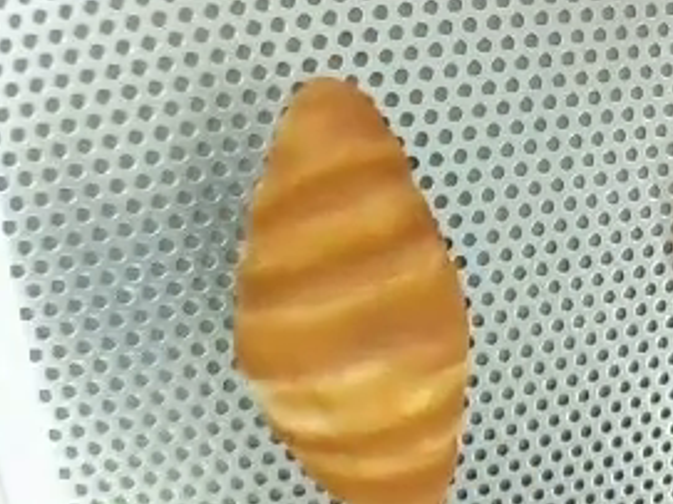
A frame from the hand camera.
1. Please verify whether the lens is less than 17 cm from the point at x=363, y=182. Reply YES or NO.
NO
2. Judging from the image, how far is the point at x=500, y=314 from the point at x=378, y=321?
about 7.1 cm
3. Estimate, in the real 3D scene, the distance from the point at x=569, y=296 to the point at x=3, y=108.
about 19.7 cm
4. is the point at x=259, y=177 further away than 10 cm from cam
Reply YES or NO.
YES
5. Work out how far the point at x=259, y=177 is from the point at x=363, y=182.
about 3.3 cm
